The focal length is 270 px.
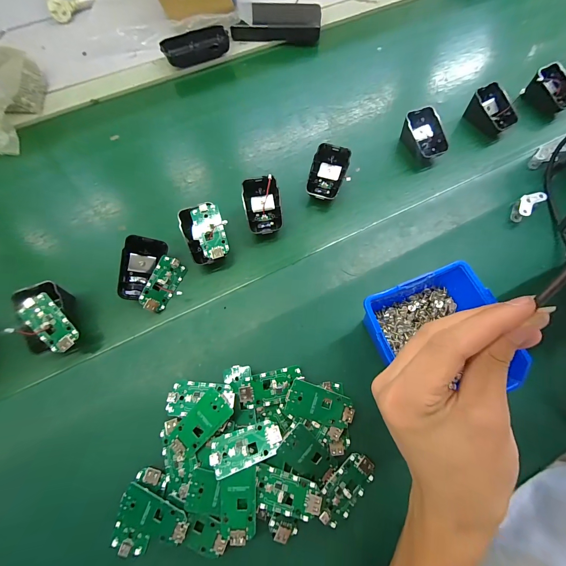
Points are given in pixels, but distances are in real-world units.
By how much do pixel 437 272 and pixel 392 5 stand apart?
60.0cm

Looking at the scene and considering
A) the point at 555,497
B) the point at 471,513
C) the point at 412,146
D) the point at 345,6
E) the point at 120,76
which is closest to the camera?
the point at 471,513

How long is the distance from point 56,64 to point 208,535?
733mm

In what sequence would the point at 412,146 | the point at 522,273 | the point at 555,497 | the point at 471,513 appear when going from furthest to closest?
the point at 412,146
the point at 522,273
the point at 555,497
the point at 471,513

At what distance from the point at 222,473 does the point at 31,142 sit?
52.5cm

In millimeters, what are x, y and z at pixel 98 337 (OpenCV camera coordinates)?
(-205, 61, 308)

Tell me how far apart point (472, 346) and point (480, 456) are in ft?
0.181

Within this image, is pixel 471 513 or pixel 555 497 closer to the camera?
pixel 471 513

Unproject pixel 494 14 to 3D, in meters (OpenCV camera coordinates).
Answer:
(0.408, -0.517, 0.526)

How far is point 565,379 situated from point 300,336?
0.285 metres

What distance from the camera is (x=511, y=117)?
391 mm

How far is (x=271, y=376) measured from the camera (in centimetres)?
26.8

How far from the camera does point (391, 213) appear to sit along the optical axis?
0.361 metres

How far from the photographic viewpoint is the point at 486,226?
34.6 centimetres

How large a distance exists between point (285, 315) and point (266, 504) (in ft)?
0.560

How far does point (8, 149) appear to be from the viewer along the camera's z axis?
402 millimetres

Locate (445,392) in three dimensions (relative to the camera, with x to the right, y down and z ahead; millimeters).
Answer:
(85, 57, 143)

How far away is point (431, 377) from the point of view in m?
0.143

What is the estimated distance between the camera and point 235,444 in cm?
24.9

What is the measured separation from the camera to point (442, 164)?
0.387m

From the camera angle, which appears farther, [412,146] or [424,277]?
[412,146]

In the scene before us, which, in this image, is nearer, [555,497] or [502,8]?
[555,497]

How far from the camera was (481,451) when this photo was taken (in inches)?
5.45
